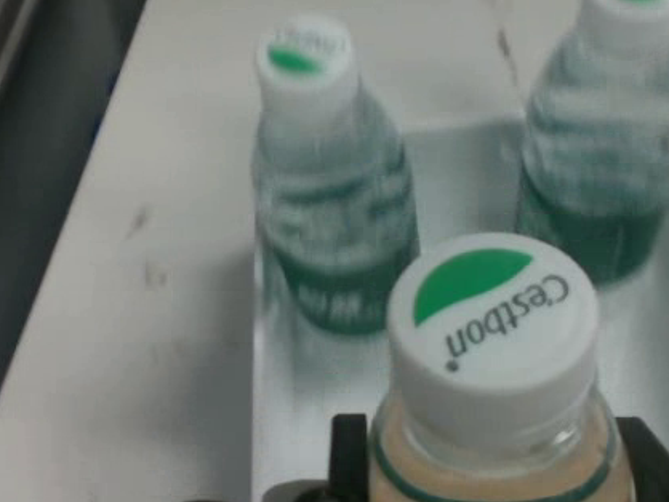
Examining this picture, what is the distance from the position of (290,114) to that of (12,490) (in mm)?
248

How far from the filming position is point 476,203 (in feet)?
1.546

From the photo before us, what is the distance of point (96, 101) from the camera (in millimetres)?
915

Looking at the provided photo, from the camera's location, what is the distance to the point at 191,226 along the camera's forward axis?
50.8cm

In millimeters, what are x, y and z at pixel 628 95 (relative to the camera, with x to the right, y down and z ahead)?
(97, -51, 324)

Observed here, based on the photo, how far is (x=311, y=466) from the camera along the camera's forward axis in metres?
0.428

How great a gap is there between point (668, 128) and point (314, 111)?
124 mm

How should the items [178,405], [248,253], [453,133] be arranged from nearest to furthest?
[453,133] < [178,405] < [248,253]

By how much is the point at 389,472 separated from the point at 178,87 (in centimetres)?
43.2

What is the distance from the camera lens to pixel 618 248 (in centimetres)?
38.8

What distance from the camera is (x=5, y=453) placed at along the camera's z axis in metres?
0.458

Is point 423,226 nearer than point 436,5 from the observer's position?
Yes

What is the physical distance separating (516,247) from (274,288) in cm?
26.2

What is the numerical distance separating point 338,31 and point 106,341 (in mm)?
238

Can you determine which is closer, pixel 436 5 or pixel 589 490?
pixel 589 490

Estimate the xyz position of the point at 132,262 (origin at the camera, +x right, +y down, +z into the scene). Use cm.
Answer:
(-10.5, 0.6, 50.2)

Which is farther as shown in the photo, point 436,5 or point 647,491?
point 436,5

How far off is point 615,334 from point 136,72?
0.310 m

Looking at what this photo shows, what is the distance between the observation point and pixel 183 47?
1.885 feet

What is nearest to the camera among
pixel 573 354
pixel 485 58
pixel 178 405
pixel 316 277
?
pixel 573 354

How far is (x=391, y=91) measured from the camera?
1.753 feet

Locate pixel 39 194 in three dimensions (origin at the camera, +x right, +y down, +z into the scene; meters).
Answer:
(-0.236, -0.045, 0.778)

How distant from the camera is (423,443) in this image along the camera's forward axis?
0.510 feet
